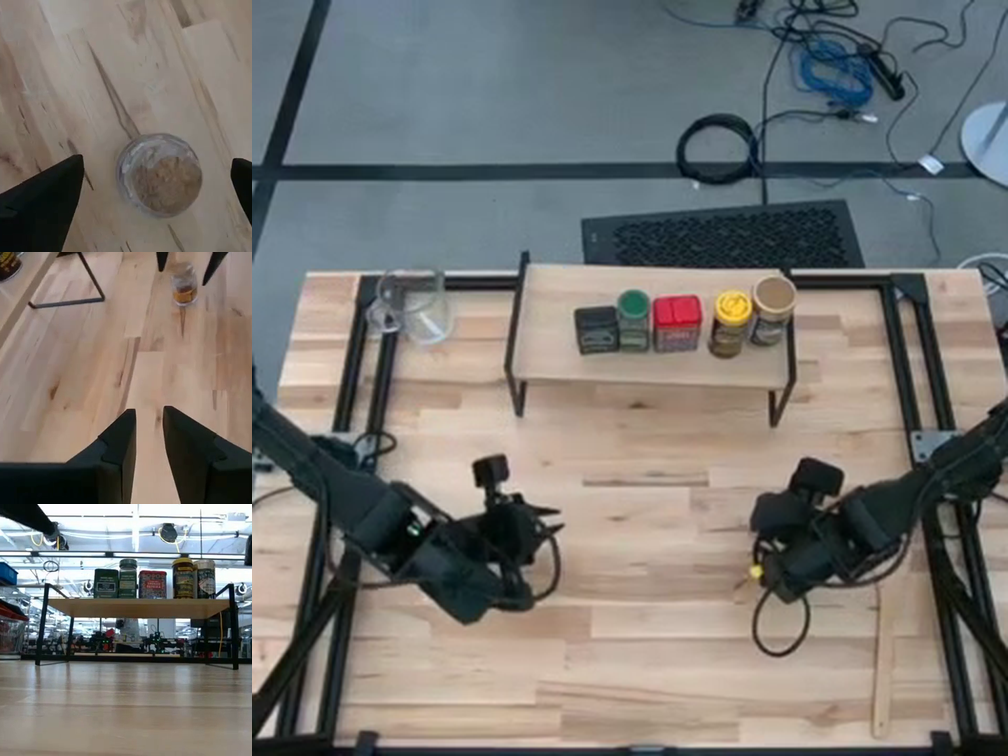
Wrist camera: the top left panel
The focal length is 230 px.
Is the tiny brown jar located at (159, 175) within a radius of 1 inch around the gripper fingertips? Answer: yes
